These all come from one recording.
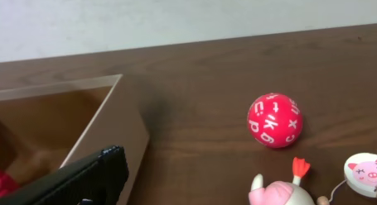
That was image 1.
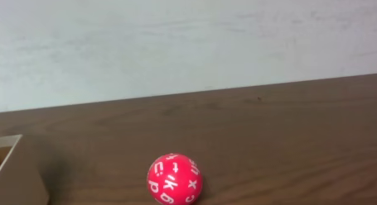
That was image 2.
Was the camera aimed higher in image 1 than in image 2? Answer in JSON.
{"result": "no"}
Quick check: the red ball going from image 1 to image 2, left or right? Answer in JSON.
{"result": "left"}
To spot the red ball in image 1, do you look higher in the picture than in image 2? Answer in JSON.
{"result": "yes"}
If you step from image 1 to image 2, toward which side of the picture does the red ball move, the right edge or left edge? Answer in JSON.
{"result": "left edge"}
